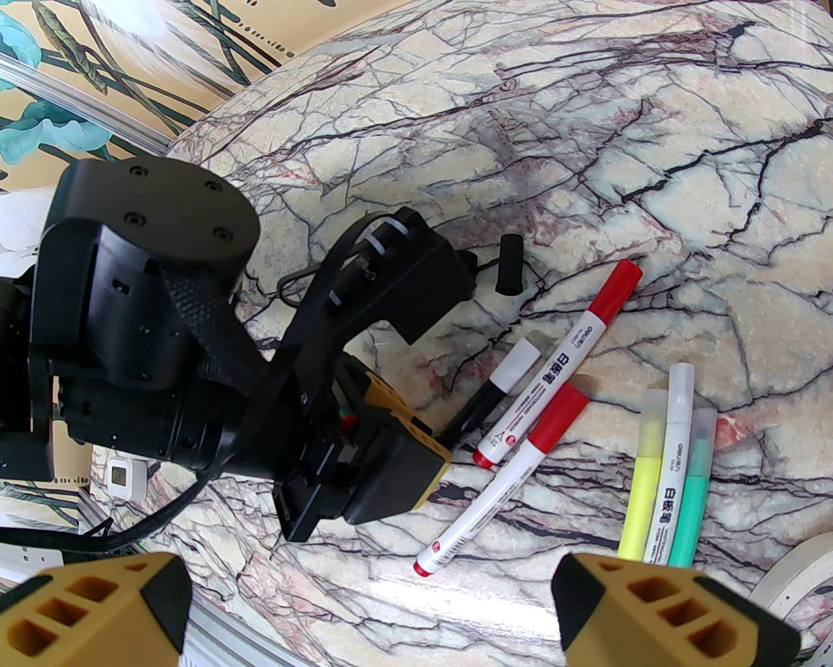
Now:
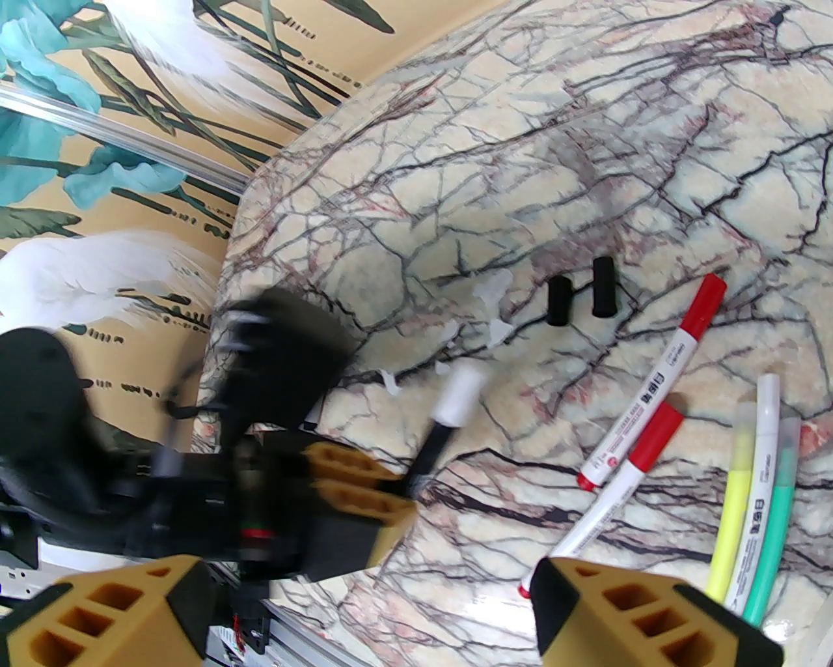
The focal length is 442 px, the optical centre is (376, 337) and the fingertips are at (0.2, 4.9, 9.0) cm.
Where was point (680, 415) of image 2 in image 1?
[584, 397]
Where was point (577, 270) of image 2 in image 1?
[484, 246]
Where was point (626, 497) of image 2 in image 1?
[525, 477]
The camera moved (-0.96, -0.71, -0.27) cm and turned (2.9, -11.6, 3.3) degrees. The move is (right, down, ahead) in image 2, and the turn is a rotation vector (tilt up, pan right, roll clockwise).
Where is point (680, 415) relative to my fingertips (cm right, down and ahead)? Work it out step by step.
Same point in image 1: (584, 397)
Lens distortion: too large to triangulate
Estimated depth ≈ 18.6 cm
Right of the camera ≈ 16.2 cm
Down from the camera ≈ 4.1 cm
Offset = (right, down, depth) - fingertips = (16.2, 4.1, 18.6) - (0.2, 4.9, 9.0) = (16.0, -0.8, 9.6) cm
Between the fingers? no
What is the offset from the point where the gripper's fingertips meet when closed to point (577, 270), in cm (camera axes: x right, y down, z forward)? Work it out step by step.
Same point in image 1: (484, 246)
Lens distortion: too large to triangulate
Estimated depth ≈ 27.0 cm
Right of the camera ≈ 13.5 cm
Down from the camera ≈ -4.5 cm
Offset = (right, down, depth) - fingertips = (13.5, -4.5, 27.0) - (0.2, 4.9, 9.0) = (13.3, -9.4, 18.0) cm
Between the fingers? no
